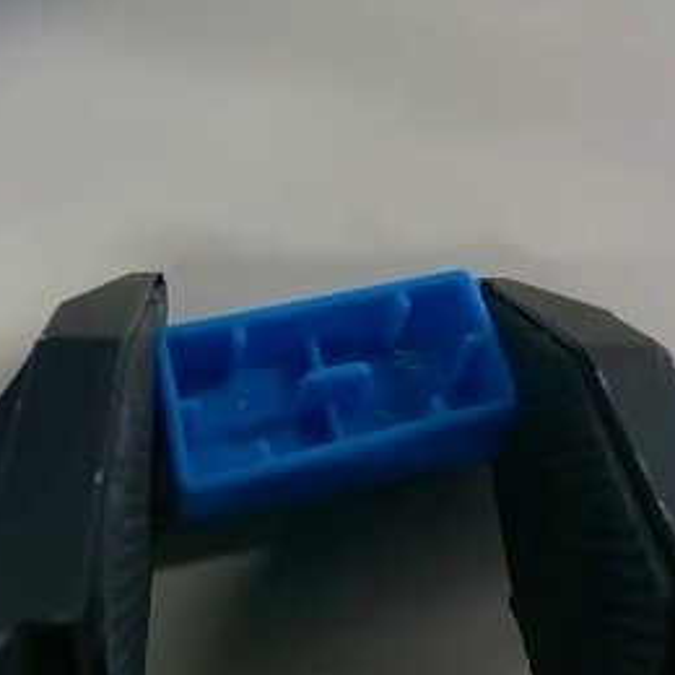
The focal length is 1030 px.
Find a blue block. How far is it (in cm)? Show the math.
Position in the image: (356, 362)
Edge pixels: (168, 427), (504, 361)
Apparent span = sqrt((504 - 168)^2 + (427 - 361)^2) = 342 px
Physical span: about 3.1 cm
Distance from the camera = focal length * physical span / apparent span = 1030 * 3.1 / 342 = 9.3 cm
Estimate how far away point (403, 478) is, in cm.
9.8
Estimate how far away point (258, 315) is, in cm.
9.4
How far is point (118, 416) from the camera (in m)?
0.078
